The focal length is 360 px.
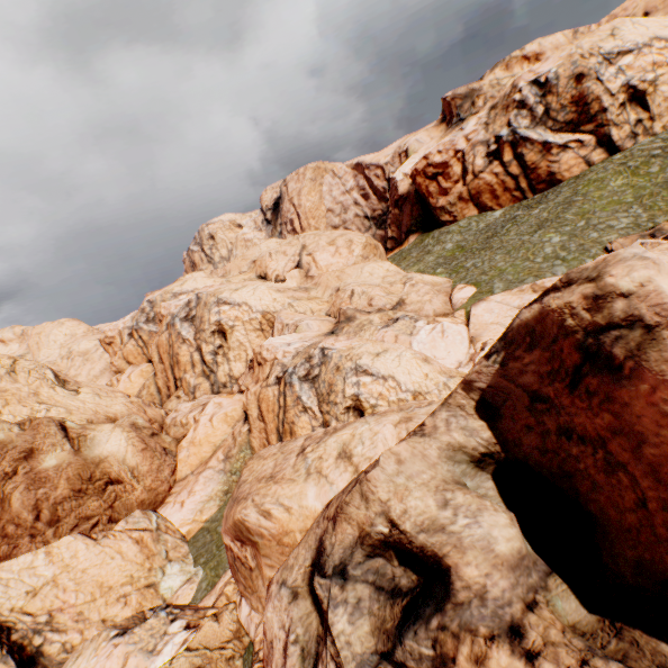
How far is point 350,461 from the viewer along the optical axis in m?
6.69

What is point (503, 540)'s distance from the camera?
3208 millimetres

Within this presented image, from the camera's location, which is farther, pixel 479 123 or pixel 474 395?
pixel 479 123

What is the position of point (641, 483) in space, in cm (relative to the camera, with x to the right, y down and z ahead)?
(227, 111, 269)

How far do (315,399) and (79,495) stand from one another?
51.7ft

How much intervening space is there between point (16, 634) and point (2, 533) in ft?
16.5

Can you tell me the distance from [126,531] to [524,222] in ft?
157

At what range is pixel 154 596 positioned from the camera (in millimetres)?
19424

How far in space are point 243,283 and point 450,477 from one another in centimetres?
4570

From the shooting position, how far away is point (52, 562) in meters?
18.9

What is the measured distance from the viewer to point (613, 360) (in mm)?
2636

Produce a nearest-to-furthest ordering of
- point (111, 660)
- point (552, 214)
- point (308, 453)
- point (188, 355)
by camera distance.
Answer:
point (308, 453)
point (111, 660)
point (552, 214)
point (188, 355)

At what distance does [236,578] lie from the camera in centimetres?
773

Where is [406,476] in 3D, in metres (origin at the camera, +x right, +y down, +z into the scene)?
(0.78, 1.54, 3.87)

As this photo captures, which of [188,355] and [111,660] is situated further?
[188,355]

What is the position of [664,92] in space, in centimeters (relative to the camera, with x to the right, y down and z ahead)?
(3651, -2668, 4149)

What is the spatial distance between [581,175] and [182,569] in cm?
5493

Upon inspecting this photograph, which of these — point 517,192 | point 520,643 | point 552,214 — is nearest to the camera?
point 520,643

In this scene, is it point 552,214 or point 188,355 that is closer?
point 552,214

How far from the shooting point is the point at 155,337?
5409 cm

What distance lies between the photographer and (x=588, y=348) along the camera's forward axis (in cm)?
279

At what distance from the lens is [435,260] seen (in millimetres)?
49522

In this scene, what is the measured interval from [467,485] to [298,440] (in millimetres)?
5371
